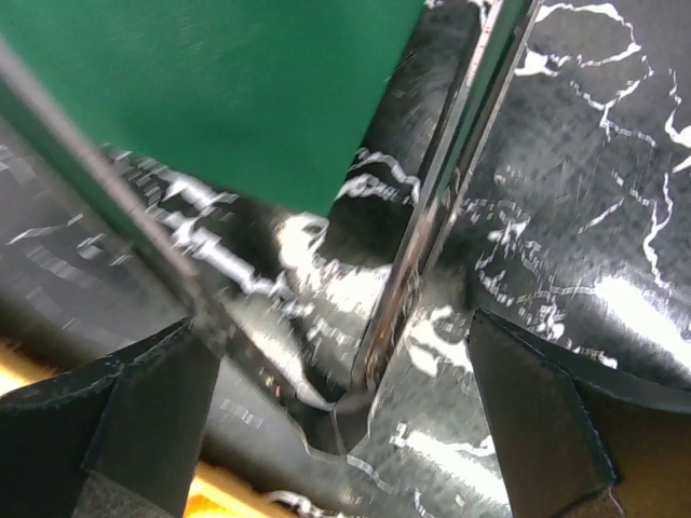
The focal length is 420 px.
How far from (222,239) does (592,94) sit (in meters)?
0.123

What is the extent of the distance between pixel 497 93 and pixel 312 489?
0.193m

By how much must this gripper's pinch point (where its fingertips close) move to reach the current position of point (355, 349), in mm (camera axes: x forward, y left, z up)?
(17, -4, -14)

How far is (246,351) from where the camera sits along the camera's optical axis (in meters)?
0.169

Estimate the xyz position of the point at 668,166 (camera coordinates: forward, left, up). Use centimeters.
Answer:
(12.8, -9.8, 3.0)

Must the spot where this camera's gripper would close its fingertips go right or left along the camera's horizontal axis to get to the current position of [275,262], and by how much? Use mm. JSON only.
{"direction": "left", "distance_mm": 24}

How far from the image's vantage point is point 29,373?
16.8 cm

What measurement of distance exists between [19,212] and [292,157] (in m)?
0.101

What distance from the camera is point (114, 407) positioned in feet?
0.267

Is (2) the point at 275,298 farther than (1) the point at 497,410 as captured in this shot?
Yes

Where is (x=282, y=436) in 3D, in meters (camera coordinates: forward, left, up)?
(0.191, 0.031, -0.078)

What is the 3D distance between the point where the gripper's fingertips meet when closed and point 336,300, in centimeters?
1.0

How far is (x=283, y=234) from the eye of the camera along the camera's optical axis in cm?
14.5

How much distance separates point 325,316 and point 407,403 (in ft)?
0.178

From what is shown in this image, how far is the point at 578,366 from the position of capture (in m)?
0.092

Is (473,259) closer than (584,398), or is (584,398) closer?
(584,398)

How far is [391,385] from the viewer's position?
174mm

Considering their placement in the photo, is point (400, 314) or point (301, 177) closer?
point (301, 177)

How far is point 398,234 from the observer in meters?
0.143

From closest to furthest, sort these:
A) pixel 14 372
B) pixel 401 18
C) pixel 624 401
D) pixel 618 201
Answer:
pixel 624 401 < pixel 401 18 < pixel 618 201 < pixel 14 372

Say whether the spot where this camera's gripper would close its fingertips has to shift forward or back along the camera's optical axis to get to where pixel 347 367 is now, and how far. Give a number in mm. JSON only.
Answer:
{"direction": "forward", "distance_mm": 21}

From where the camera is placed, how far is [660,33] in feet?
0.368

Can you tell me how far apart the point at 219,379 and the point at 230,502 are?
6.3 cm

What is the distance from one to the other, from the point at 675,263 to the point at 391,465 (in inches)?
5.60

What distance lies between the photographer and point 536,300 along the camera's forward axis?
5.98 inches

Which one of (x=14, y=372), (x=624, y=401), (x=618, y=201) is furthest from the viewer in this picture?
(x=14, y=372)

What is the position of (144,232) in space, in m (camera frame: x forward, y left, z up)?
(0.147, 0.072, 0.011)
